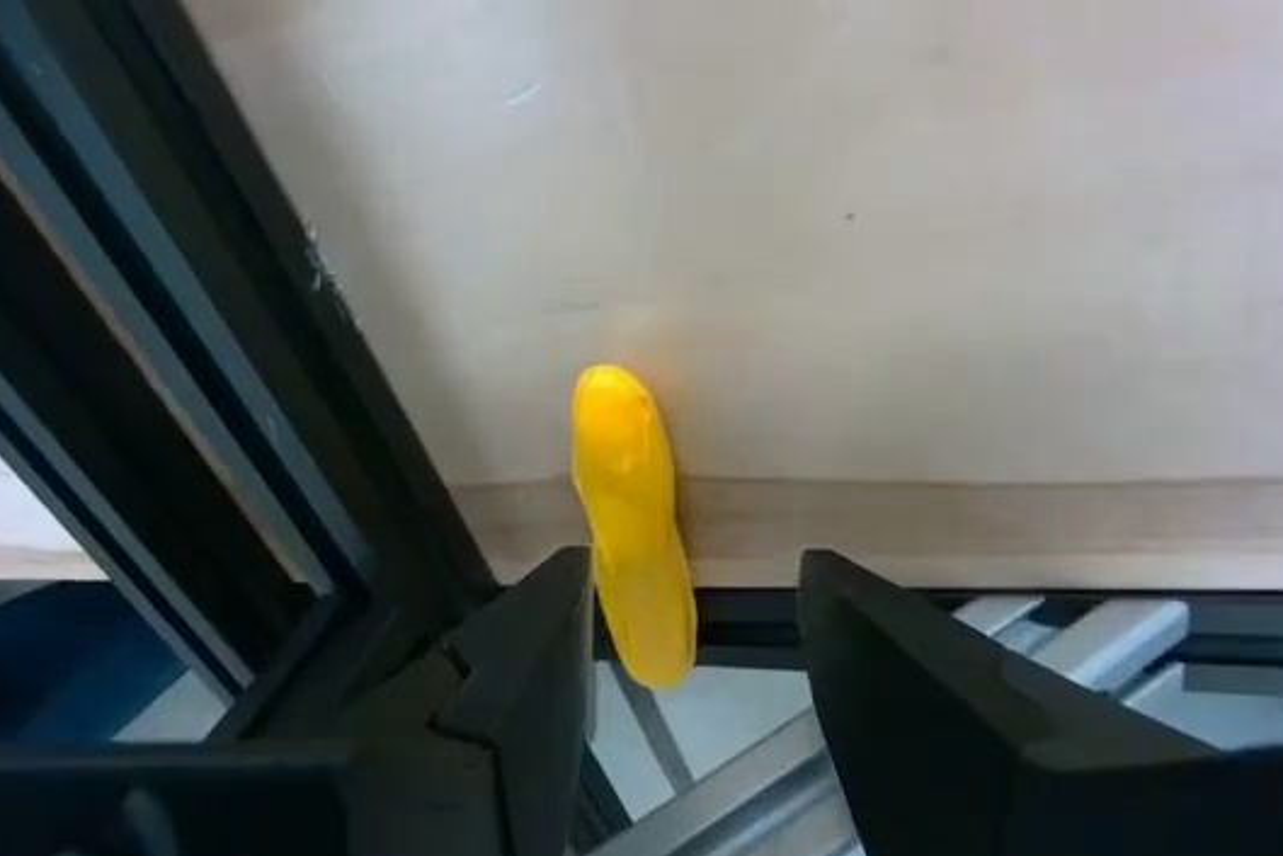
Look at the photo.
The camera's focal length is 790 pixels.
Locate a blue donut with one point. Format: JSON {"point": null}
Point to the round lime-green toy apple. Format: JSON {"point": null}
